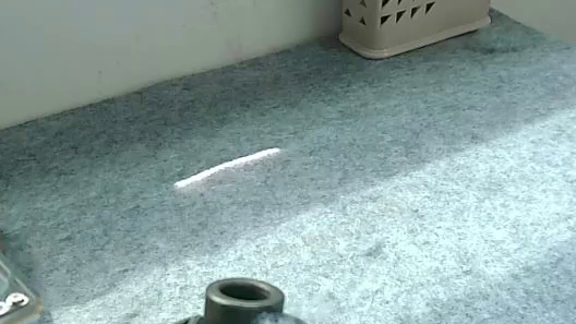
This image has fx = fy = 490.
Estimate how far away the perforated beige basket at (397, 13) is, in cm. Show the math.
True span ≈ 14.0 cm
Edges: (343, 15), (488, 15)
Span in pixels = 488 − 343 = 145 px
Depth = focal length × true span ÷ span in pixels = 490 × 14.0 ÷ 145 = 47.3 cm
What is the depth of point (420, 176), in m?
0.333
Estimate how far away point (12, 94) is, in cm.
41.1
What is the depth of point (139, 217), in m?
0.325
